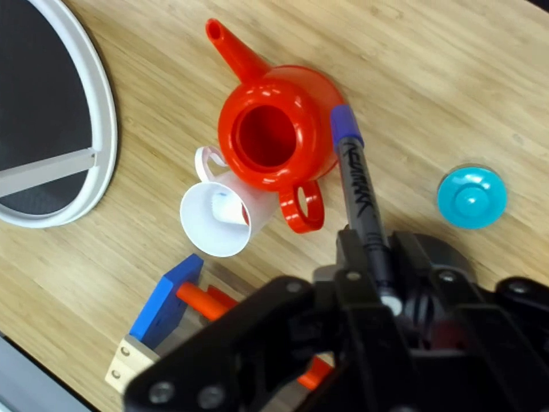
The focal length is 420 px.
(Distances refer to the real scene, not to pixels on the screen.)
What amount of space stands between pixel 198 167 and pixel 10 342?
0.648m

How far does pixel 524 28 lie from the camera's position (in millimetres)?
317

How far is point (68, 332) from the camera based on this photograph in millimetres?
692

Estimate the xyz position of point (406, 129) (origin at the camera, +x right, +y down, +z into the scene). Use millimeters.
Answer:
(120, -70, 374)

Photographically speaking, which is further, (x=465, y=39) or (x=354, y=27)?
(x=354, y=27)

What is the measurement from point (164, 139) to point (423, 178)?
0.934 ft

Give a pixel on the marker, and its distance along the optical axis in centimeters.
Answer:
(360, 177), 19.3 centimeters

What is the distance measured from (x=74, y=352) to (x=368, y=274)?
70.7cm

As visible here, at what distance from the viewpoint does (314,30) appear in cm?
38.0

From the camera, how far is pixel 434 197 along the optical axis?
383 mm

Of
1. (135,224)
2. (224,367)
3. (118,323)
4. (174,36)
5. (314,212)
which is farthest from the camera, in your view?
(118,323)

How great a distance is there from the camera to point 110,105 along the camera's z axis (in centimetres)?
48.5

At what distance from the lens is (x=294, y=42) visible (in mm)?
390

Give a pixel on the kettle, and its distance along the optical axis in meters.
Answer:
(312,94), 0.326 meters

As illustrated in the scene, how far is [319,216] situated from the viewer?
0.361 m

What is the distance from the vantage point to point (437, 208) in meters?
0.385

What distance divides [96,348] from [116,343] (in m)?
0.048

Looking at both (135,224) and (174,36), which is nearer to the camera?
(174,36)

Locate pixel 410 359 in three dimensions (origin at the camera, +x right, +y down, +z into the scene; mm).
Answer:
(28, 31, 84)
